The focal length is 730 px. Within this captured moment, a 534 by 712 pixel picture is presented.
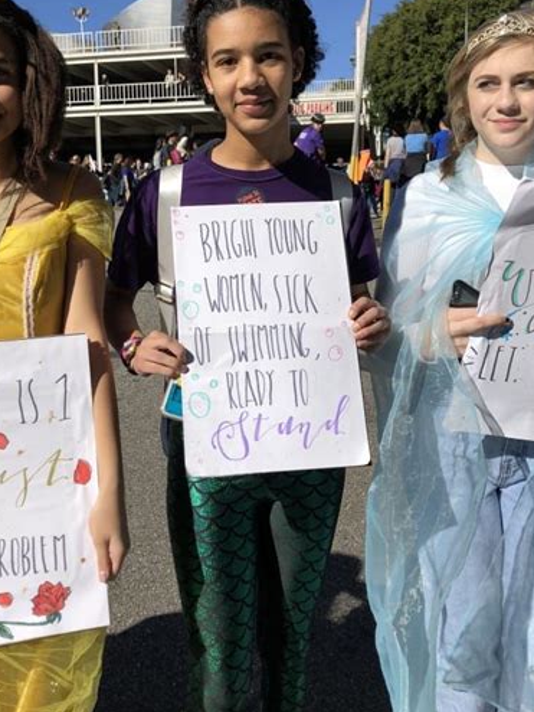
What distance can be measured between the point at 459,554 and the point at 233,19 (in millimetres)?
1339

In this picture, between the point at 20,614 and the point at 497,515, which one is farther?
the point at 497,515

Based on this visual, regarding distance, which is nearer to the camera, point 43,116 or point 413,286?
point 43,116

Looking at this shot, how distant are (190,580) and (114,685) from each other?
2.97ft

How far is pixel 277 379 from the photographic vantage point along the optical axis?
1.60m

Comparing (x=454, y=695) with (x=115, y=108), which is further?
(x=115, y=108)

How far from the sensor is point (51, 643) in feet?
5.06

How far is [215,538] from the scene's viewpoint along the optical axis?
168 centimetres

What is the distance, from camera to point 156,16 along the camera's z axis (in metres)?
52.3

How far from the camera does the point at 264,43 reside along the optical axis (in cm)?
157

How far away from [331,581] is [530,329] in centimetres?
167

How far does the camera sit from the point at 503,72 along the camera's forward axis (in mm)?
1669

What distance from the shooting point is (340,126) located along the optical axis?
40.7 meters

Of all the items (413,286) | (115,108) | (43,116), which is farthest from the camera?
(115,108)

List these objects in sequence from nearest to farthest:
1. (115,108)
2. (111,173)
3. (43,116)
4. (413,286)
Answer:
1. (43,116)
2. (413,286)
3. (111,173)
4. (115,108)

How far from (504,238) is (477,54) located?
1.50 ft

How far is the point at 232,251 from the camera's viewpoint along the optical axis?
5.22 ft

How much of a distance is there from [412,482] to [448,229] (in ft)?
2.03

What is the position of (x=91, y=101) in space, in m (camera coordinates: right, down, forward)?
(-9.90, -14.32, 40.23)

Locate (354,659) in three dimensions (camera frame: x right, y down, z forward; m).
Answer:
(0.30, 1.04, 2.59)

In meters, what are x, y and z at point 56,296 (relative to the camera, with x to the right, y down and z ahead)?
(-0.44, -0.13, 1.52)

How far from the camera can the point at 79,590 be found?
1512mm

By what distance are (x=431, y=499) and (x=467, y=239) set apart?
24.7 inches
